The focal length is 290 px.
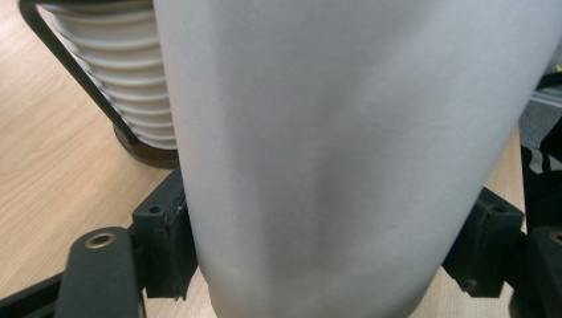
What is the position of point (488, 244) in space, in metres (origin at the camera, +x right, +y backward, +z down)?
(0.051, -0.070, 0.021)

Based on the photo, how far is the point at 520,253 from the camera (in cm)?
6.8

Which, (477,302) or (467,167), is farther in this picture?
(477,302)

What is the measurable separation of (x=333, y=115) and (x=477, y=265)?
0.200 ft

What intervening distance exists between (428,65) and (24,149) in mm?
294

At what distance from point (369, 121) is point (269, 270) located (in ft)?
0.13

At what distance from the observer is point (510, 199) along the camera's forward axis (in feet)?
0.67

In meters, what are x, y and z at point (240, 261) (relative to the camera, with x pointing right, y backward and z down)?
(-0.009, -0.063, 0.022)

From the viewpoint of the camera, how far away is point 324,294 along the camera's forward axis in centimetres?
6.3

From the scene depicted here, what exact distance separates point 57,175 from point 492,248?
10.38 inches

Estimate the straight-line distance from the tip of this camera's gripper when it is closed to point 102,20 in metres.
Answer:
0.12

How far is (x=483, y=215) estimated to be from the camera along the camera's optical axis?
0.07 metres

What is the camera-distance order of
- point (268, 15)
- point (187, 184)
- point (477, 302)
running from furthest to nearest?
point (477, 302) → point (187, 184) → point (268, 15)

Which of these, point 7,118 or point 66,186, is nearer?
point 66,186

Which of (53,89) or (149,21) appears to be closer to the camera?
(149,21)

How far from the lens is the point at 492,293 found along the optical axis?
7.5 cm

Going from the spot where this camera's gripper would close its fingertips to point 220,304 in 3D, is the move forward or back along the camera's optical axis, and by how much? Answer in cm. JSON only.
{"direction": "back", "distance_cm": 3.6}

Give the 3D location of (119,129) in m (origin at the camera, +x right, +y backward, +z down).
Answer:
(-0.115, -0.204, -0.021)

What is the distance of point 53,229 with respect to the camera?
0.19 metres

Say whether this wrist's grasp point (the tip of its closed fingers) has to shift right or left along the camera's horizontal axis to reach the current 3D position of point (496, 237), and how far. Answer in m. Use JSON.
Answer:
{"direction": "right", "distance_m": 0.043}

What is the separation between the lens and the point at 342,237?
54 millimetres

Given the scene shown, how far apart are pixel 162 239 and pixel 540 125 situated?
4.786 ft

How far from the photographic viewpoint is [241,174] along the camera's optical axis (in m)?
0.05

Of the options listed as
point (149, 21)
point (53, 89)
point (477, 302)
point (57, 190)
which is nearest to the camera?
point (149, 21)

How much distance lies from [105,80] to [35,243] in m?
0.12

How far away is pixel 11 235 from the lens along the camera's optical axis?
19.0 centimetres

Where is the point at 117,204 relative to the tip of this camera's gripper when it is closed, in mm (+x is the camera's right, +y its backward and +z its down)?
(-126, -89, 25)
